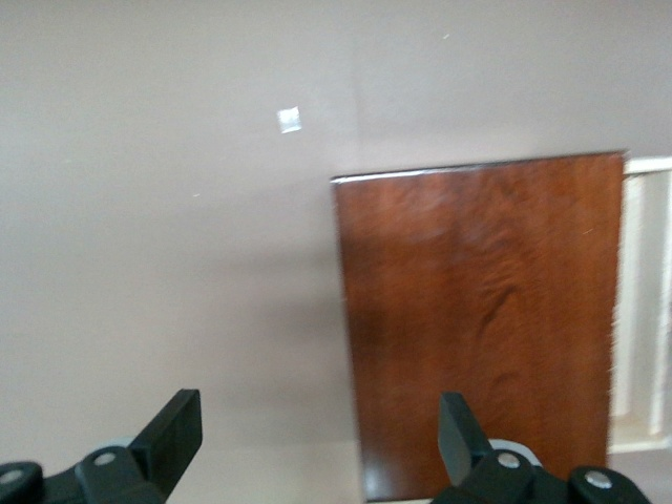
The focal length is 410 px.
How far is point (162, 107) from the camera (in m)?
0.543
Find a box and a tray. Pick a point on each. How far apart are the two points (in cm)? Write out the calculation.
Box: pixel (483, 315), depth ≈ 38.1 cm
Tray: pixel (643, 305), depth ≈ 47.3 cm
Offset across the image ≈ 22.1 cm
Depth offset = 47.3 − 38.1 = 9.2 cm
Total distance = √(offset across the image² + depth offset²) = √(22.1² + 9.2²) = 23.9 cm
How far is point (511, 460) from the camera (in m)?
0.103
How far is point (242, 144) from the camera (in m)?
0.552
